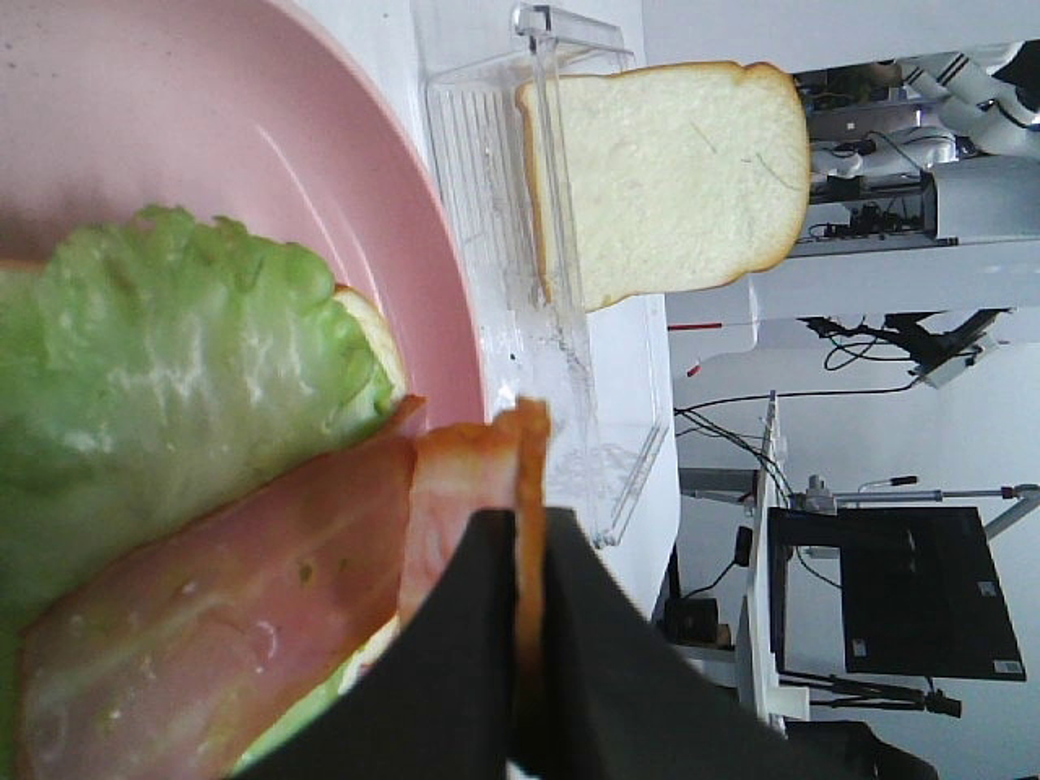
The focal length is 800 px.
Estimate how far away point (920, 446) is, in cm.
336.9
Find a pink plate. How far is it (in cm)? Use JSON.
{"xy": [215, 106], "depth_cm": 16.8}
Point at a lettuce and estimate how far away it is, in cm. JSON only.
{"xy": [182, 356], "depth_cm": 13.4}
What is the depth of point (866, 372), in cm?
335.9
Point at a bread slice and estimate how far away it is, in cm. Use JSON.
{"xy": [688, 155], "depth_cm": 37.1}
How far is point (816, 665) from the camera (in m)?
2.264
